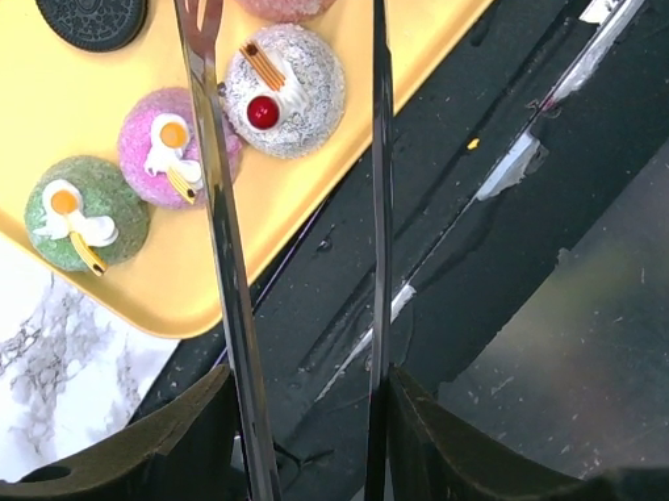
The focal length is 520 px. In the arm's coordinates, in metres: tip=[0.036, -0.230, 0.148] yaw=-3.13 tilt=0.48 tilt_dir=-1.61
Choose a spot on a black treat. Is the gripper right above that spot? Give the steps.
Black treat: at (95, 20)
Spot straight below the gripper: (315, 245)
Error right in the image ≈ -0.092 m
Error up in the image ≈ 0.106 m
Image right, in the arm's axes = (cos(yaw), sin(yaw)) = (cos(-3.13), sin(-3.13)) = (-1.000, -0.012)
Image up, in the arm's axes = (-sin(yaw), cos(yaw)) = (0.012, -1.000)
Move = error right * image right + error up * image up = -0.092 * (-1.000, -0.012) + 0.106 * (0.012, -1.000) = (0.093, -0.105) m
Target = tip + move = (0.036, -0.230) + (0.093, -0.105) = (0.129, -0.335) m
Length of the move = sqrt(0.093^2 + (-0.105)^2) = 0.140 m
Lined up (within 0.02 m)? 0.140 >= 0.02, so no
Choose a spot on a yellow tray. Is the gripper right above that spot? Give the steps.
Yellow tray: at (7, 101)
Spot straight below the gripper: (315, 245)
Error right in the image ≈ -0.145 m
Error up in the image ≈ 0.075 m
Image right, in the arm's axes = (cos(yaw), sin(yaw)) = (cos(-3.13), sin(-3.13)) = (-1.000, -0.012)
Image up, in the arm's axes = (-sin(yaw), cos(yaw)) = (0.012, -1.000)
Move = error right * image right + error up * image up = -0.145 * (-1.000, -0.012) + 0.075 * (0.012, -1.000) = (0.146, -0.073) m
Target = tip + move = (0.036, -0.230) + (0.146, -0.073) = (0.182, -0.303) m
Length of the move = sqrt(0.146^2 + (-0.073)^2) = 0.163 m
Lined up (within 0.02 m)? 0.163 >= 0.02, so no
